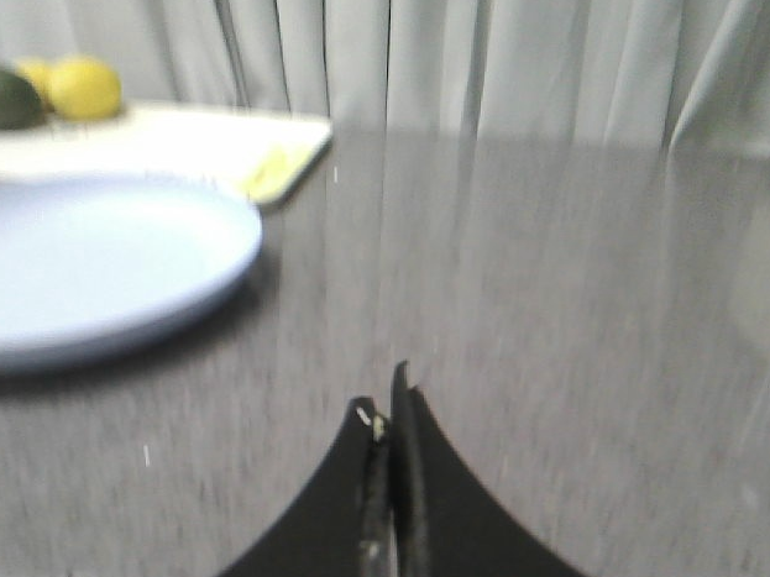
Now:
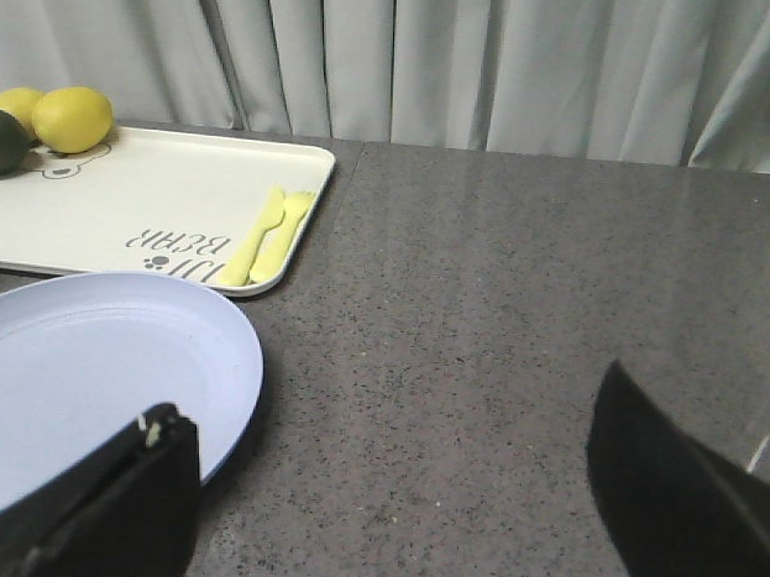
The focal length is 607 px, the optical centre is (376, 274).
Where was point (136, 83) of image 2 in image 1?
[145, 68]
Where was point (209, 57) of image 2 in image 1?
[216, 40]
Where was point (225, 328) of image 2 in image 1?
[226, 218]
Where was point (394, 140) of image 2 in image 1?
[389, 124]
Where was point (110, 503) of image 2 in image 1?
on the gripper
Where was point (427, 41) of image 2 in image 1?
[421, 25]
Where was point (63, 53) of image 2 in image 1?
[78, 39]
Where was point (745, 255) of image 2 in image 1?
[727, 203]
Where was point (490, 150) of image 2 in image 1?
[480, 133]
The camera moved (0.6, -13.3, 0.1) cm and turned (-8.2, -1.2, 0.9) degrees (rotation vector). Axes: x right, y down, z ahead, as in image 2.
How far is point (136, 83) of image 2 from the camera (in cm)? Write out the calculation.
Same point in image 1: (145, 68)
Lens distortion: small
With the camera's turn undone = (145, 68) rotated by (8.2, 1.2, -0.9) degrees = (142, -29)
Shift in y = -29 − 83 = -112 px
Pixels from centre = -29 − 274 = -303 px
Depth = (focal length × move down − pixels from centre × move ahead) ÷ shift = (607 × (-13.3) − (-303) × 0.1) ÷ (-112) = (-8073.1 − (-30.3)) ÷ (-112) = -8042.8 ÷ (-112) = 71.8 cm
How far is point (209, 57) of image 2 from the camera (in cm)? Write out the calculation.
Same point in image 1: (216, 40)
Lens distortion: small
With the camera's turn undone = (216, 40) rotated by (8.2, 1.2, -0.9) degrees = (214, -62)
Shift in y = -62 − 57 = -119 px
Pixels from centre = -62 − 274 = -336 px
Depth = (focal length × move down − pixels from centre × move ahead) ÷ shift = (607 × (-13.3) − (-336) × 0.1) ÷ (-119) = (-8073.1 − (-33.6)) ÷ (-119) = -8039.5 ÷ (-119) = 67.6 cm
